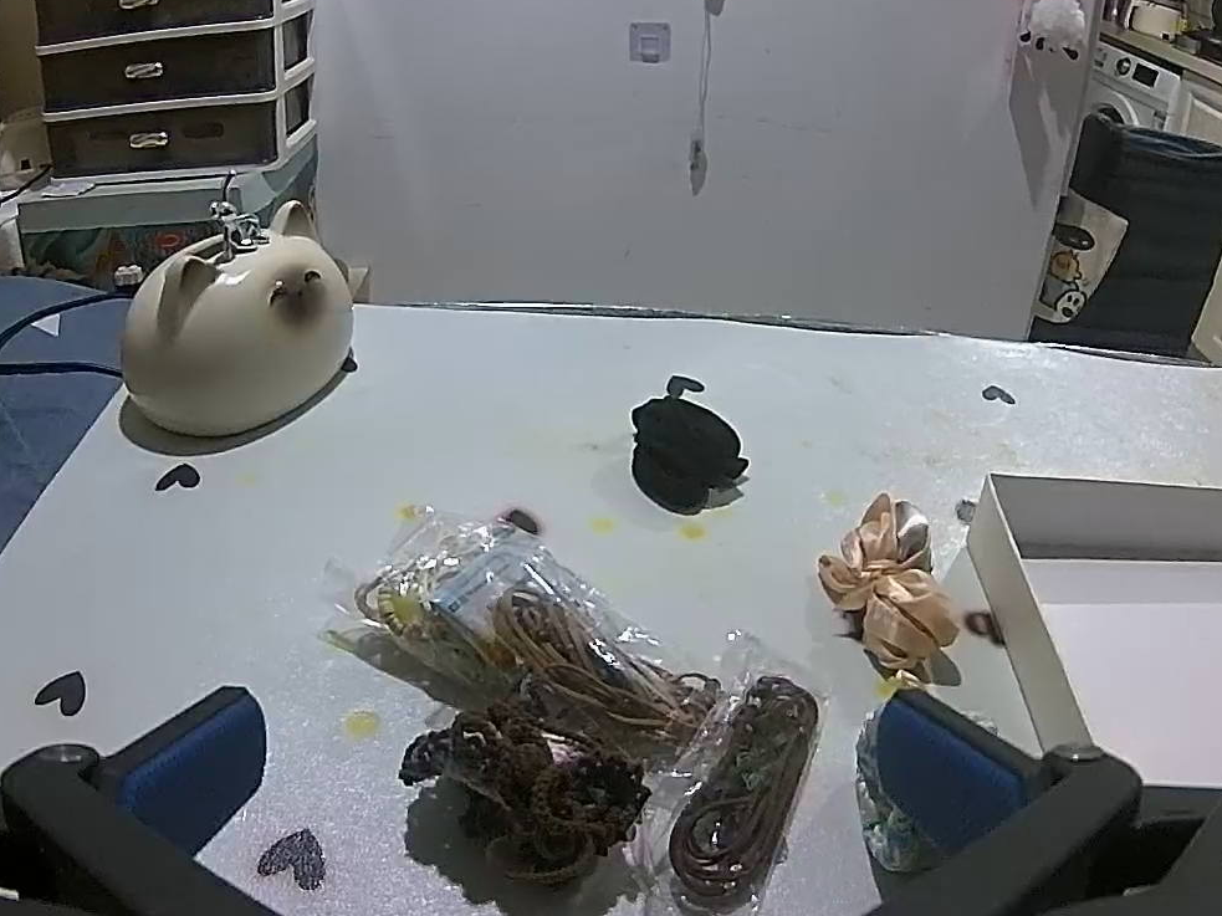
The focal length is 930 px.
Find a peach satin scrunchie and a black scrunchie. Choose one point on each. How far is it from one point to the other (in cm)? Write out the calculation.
Peach satin scrunchie: at (891, 588), depth ≈ 45.5 cm
Black scrunchie: at (686, 455), depth ≈ 55.0 cm
Offset in the image plane ≈ 11.9 cm
Depth offset = 55.0 - 45.5 = 9.5 cm
Total distance = sqrt(offset in the image plane^2 + depth offset^2) = sqrt(11.9^2 + 9.5^2) = 15.2 cm
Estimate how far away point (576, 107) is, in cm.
123.5
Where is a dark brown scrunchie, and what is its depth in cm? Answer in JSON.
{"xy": [537, 787], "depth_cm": 32.1}
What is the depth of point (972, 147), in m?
1.229
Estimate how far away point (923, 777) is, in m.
0.120
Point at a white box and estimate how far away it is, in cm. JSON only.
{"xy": [1146, 526], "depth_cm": 51.2}
